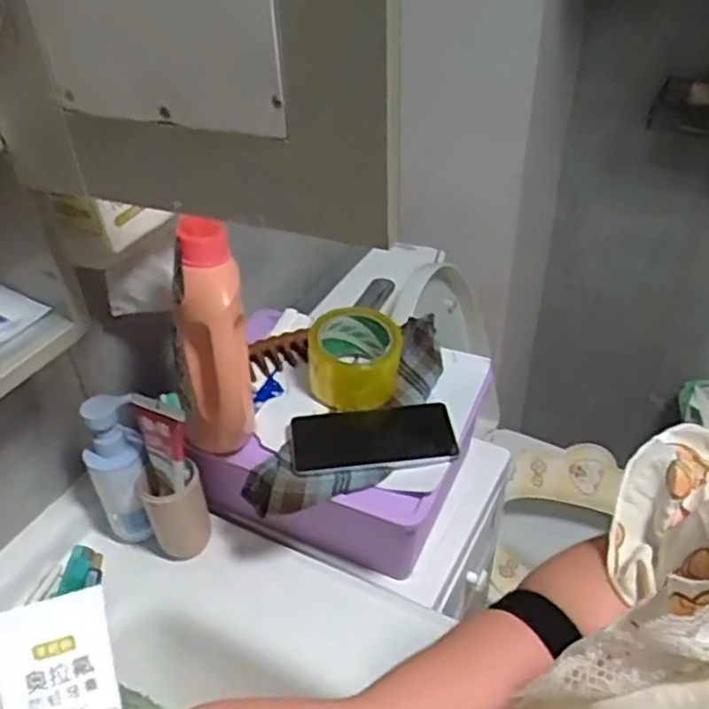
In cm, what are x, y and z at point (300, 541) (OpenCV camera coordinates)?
(-5.8, 20.1, 75.5)

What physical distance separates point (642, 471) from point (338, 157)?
0.761ft

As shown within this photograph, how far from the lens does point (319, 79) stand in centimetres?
39.4

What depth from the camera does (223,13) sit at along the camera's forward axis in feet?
1.144

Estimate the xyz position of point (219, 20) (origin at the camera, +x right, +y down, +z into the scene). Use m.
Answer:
(-0.068, -0.168, 0.353)

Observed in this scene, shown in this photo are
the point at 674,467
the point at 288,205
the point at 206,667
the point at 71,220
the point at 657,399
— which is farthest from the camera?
the point at 657,399

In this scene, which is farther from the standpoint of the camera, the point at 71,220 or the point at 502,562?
the point at 502,562

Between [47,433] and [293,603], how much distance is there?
30.6 cm

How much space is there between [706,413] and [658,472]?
1.250 m

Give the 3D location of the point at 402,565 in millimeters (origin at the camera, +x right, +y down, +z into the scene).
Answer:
(49, 213, 705)

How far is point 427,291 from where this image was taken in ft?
3.819

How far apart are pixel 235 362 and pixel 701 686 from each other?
47.6 centimetres

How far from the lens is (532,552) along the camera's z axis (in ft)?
4.583

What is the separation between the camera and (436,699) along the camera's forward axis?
30.4 cm

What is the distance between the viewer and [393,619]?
687 millimetres

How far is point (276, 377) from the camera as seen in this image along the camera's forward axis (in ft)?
2.623

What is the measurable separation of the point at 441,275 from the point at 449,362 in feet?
1.158

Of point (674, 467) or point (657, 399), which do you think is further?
point (657, 399)

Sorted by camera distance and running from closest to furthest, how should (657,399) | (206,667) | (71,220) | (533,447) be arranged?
1. (71,220)
2. (206,667)
3. (533,447)
4. (657,399)

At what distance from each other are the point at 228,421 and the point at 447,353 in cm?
27.7

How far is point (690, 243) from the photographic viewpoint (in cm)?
143.6

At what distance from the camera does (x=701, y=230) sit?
4.619ft
